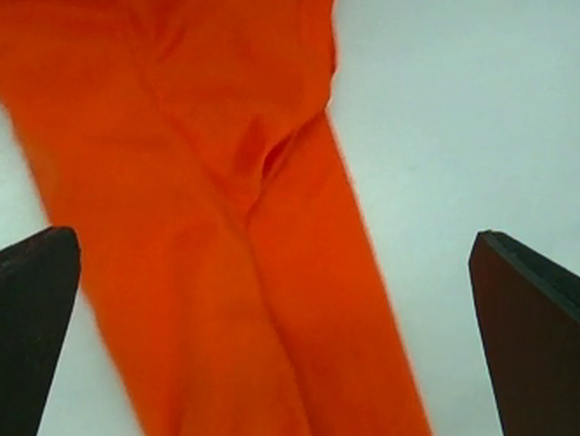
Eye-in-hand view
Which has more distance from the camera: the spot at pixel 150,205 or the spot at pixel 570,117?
The spot at pixel 570,117

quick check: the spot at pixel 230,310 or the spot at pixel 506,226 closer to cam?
The spot at pixel 230,310

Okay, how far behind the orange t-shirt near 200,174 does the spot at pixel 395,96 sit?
6.3 cm

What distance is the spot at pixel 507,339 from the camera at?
12.4 cm

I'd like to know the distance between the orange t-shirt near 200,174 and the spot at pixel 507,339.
22.3 cm

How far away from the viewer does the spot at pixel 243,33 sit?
34.3 cm

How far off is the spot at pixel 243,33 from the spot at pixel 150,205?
10.0 cm

